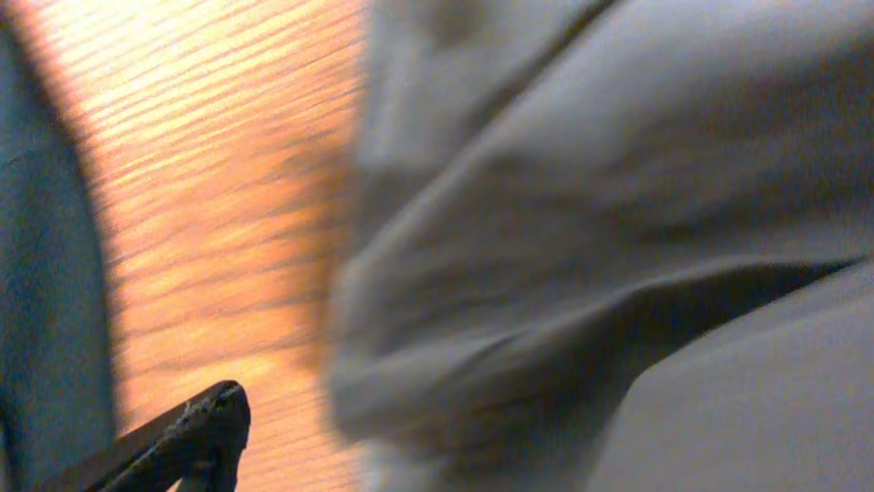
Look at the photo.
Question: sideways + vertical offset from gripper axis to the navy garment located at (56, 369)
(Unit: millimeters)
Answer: Left 141 millimeters / down 40 millimeters.

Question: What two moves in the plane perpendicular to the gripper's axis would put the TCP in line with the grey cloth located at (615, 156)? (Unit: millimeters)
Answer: Right 57 millimeters / up 36 millimeters.

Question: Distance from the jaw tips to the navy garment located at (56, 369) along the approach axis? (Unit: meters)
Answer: 0.055 meters.

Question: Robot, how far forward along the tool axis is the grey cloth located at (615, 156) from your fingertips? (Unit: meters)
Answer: 0.070 meters.

